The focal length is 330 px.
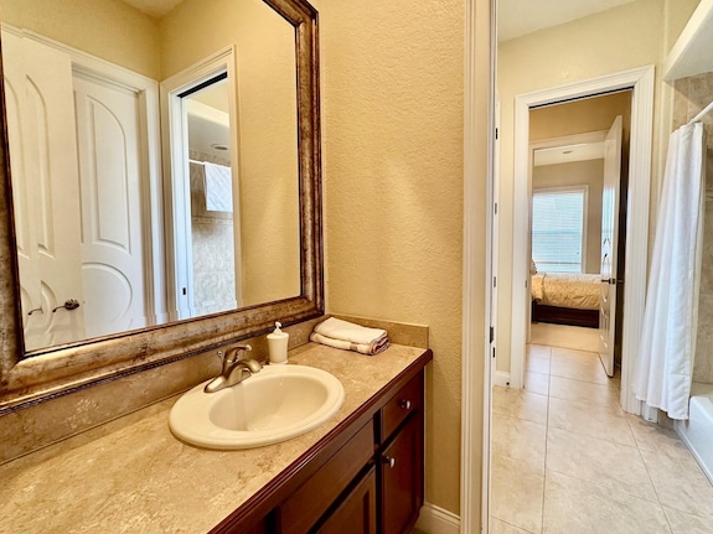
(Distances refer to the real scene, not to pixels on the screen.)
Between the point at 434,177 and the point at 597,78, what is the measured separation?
6.59 ft

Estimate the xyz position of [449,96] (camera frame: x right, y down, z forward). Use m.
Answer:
(0.36, -0.66, 1.24)

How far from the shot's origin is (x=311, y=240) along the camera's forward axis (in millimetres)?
1504

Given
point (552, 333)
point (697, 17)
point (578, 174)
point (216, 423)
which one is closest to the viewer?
point (216, 423)

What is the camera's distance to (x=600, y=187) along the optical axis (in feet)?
19.2

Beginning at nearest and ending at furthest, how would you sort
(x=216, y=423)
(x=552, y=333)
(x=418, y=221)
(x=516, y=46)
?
1. (x=216, y=423)
2. (x=418, y=221)
3. (x=516, y=46)
4. (x=552, y=333)

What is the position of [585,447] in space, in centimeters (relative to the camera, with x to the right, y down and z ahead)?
(138, 108, 193)

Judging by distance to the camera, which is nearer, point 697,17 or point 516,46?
point 697,17

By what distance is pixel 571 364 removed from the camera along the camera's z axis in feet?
10.4

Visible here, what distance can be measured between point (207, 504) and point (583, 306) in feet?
16.8

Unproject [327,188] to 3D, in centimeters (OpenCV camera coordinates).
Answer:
(-14, -38, 156)

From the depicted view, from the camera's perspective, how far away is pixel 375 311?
4.85 feet

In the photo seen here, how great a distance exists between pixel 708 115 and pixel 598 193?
456 cm

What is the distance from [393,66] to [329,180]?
56cm

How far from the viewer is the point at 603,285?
3.24 m

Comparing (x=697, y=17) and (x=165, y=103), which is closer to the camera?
(x=165, y=103)

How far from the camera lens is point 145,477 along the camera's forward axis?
65cm

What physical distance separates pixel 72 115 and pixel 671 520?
265cm

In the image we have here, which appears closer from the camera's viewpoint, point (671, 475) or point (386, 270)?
point (386, 270)

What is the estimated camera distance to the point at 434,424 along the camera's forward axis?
1368 mm

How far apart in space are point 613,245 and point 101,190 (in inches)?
138

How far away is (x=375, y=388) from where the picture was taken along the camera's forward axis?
1.01 meters

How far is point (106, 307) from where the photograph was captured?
2.91 ft
